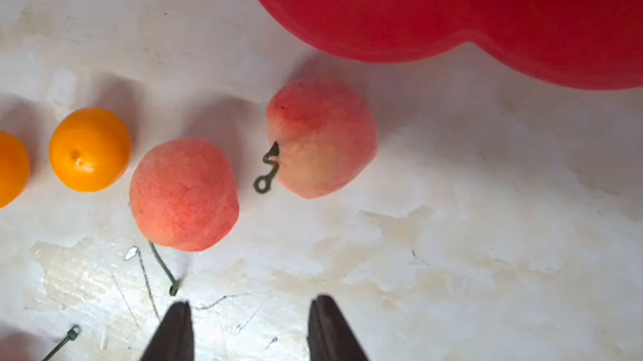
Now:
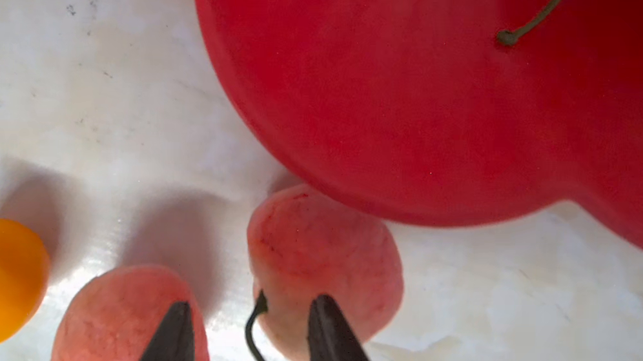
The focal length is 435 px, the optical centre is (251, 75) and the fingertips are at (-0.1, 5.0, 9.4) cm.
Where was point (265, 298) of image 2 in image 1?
[278, 145]
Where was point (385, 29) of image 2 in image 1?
out of view
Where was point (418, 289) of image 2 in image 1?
[397, 168]
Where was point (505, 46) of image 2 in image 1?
out of view
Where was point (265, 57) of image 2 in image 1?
out of view
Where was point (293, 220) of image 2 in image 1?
[296, 90]
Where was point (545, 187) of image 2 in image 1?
[455, 35]
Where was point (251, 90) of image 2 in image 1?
out of view
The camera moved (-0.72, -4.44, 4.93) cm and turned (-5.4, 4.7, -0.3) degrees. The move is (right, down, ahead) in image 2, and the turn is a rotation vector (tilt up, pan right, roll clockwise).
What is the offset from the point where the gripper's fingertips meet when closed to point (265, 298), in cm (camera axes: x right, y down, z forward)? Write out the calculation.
Same point in image 1: (278, 145)
Lens distortion: small
Corrected for the turn = (278, 145) rotated by (5.4, -4.7, 0.3) degrees = (242, 103)
Disparity in y = 103 - 298 = -195 px
Pixels from centre = 103 - 75 = 28 px
Depth = (focal length * move down - pixels from centre * move ahead) / disparity = (435 * (-4.44) - 28 * 4.93) / (-195) = (-1931.4 - 138.04) / (-195) = -2069.44 / (-195) = 10.6 cm
Right of the camera ~ 0.4 cm
Down from the camera ~ 5.1 cm
From the fingertips = (right, down, depth) - fingertips = (0.4, 5.1, 10.6) - (-0.1, 5.0, 9.4) = (0.5, 0.1, 1.2) cm
Between the fingers? maybe
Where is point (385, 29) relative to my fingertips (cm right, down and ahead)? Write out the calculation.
Same point in image 1: out of view, so can't triangulate
Estimated depth ~ 11.4 cm
Right of the camera = (x - centre x) * depth / focal length = (385 - 251) * 11.4 / 435 = 3.5 cm
Down from the camera = (y - centre y) * depth / focal length = (29 - 75) * 11.4 / 435 = -1.2 cm
From the fingertips = (right, down, depth) - fingertips = (3.5, -1.2, 11.4) - (-0.1, 5.0, 9.4) = (3.6, -6.2, 2.0) cm
Between the fingers? no
